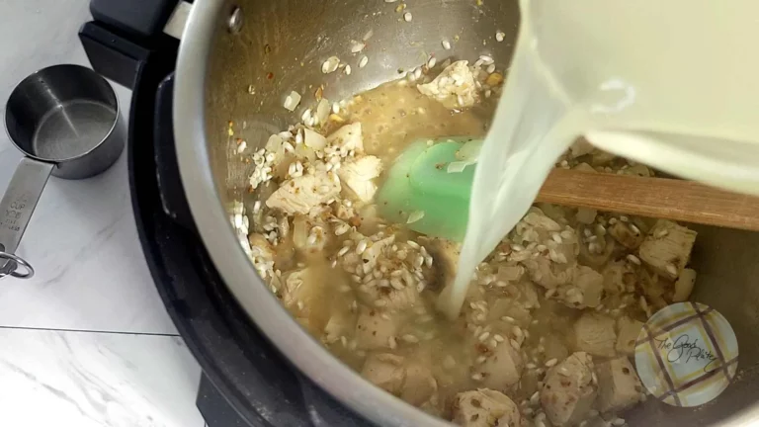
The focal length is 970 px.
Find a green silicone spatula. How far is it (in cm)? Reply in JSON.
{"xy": [432, 187], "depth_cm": 47.9}
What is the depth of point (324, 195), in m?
0.47
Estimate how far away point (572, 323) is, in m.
0.47
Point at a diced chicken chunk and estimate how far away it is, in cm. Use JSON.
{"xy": [401, 378], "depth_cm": 42.3}
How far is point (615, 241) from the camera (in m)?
0.48
